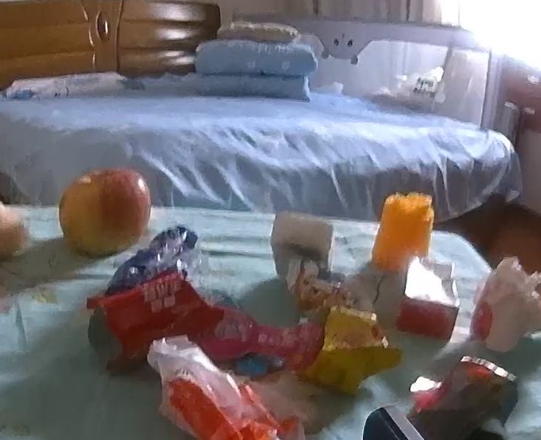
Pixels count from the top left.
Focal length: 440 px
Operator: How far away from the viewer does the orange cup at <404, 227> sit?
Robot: 41.9 cm
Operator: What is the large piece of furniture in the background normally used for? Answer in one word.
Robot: Sleeping
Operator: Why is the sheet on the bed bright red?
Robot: The sheet on the bed isn't red; it is light blue.
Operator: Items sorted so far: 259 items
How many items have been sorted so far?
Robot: 259 items
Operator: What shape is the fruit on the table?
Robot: It is round.
